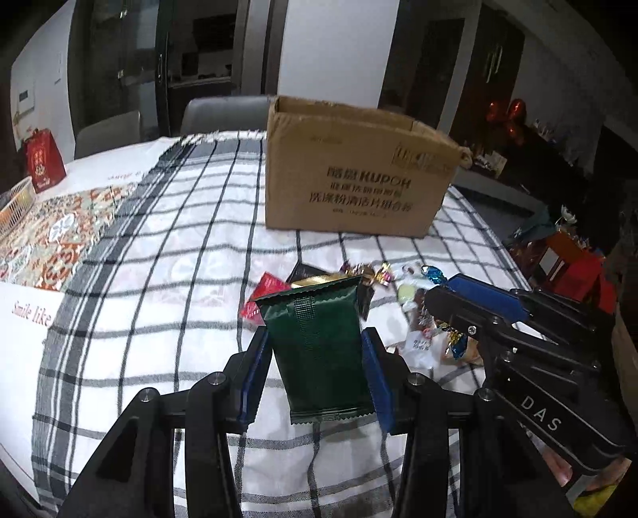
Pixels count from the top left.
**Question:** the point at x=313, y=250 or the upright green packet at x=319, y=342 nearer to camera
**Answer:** upright green packet at x=319, y=342

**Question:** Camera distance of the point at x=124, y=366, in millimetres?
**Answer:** 164

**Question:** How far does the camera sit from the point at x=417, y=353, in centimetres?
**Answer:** 20.5

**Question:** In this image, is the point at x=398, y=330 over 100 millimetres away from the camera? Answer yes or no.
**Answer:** Yes.

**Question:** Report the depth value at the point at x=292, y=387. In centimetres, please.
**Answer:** 12.1

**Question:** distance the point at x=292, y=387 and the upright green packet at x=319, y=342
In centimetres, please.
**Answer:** 3.1

